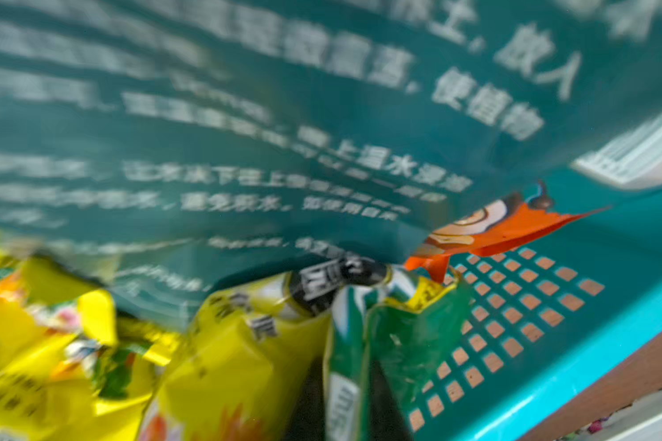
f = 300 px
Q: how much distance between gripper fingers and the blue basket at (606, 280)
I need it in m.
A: The gap is 0.121 m.
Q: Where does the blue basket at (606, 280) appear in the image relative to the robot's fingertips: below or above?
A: In the image, the blue basket at (606, 280) is above the robot's fingertips.
